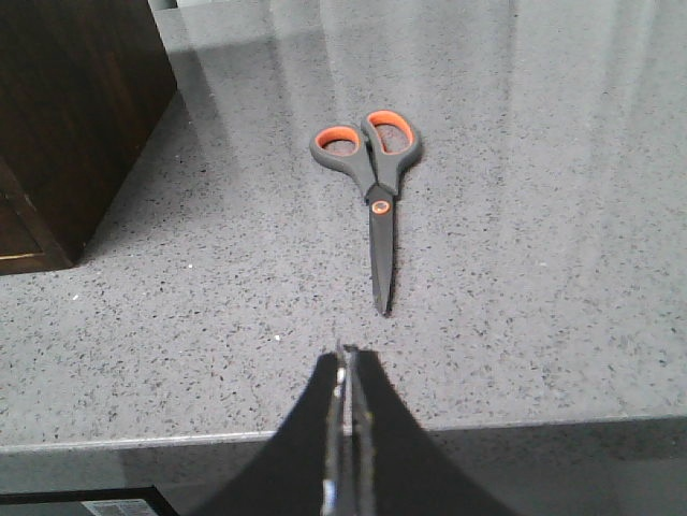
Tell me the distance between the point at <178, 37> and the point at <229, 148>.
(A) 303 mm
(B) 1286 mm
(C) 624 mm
(A)
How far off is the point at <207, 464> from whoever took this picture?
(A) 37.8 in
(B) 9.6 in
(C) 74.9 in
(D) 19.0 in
(B)
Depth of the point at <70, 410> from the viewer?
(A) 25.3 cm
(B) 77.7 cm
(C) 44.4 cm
(A)
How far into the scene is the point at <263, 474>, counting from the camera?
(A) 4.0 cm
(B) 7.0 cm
(B)
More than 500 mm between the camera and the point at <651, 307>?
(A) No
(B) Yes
(A)
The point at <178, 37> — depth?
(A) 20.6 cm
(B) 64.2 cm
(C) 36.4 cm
(B)
